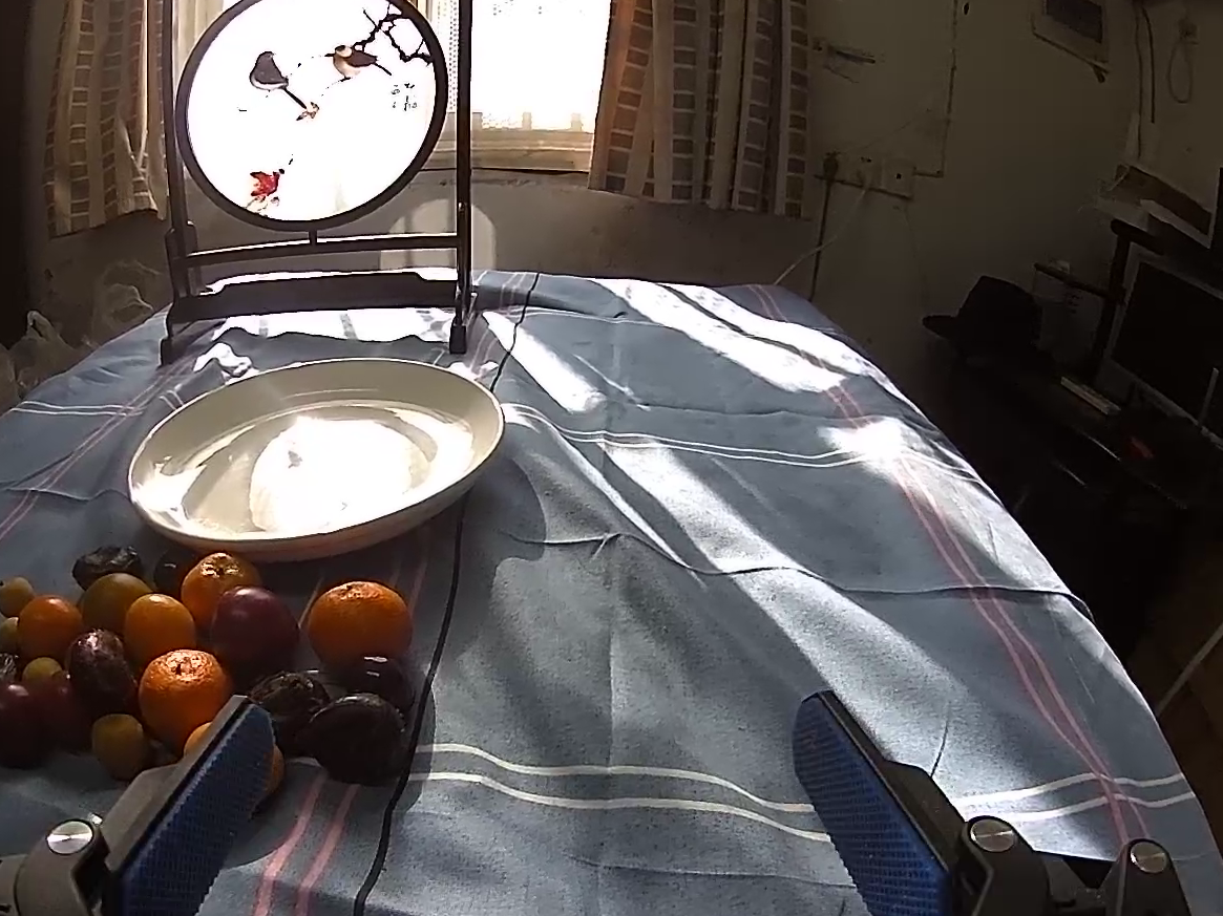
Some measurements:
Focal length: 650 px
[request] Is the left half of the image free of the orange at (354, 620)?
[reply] no
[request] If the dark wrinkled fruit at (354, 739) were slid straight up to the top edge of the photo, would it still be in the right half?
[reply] no
